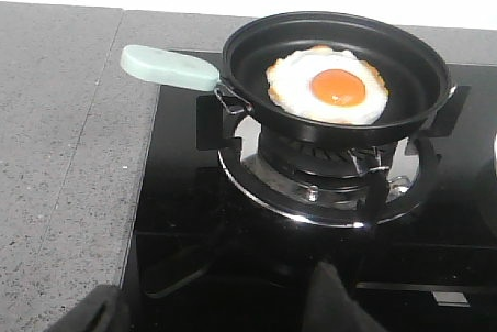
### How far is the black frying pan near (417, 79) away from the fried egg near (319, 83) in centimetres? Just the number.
8.0

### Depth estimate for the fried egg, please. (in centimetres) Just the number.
39.7

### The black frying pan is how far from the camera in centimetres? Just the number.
41.5

